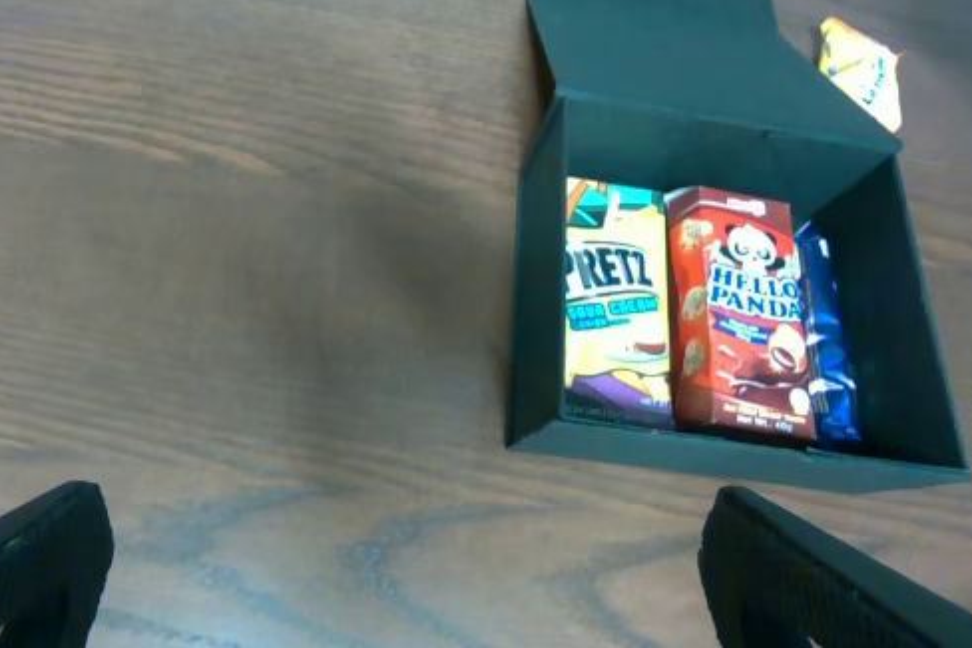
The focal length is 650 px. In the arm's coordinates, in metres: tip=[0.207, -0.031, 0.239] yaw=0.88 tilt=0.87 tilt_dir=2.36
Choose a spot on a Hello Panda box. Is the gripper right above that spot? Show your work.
Hello Panda box: pixel (739, 351)
Spot straight below the gripper: (340, 556)
Error right in the image ≈ 0.200 m
Error up in the image ≈ 0.100 m
Image right, in the arm's axes = (cos(yaw), sin(yaw)) = (cos(0.88), sin(0.88)) = (0.637, 0.771)
Image up, in the arm's axes = (-sin(yaw), cos(yaw)) = (-0.771, 0.637)
Move = error right × image right + error up × image up = 0.200 × (0.637, 0.771) + 0.100 × (-0.771, 0.637) = (0.050, 0.218) m
Goal = tip + move = (0.207, -0.031) + (0.050, 0.218) = (0.257, 0.187) m
Distance to move = √(0.050² + 0.218²) = 0.224 m
Lined up (within 0.02 m)? 0.224 ≥ 0.02, so no
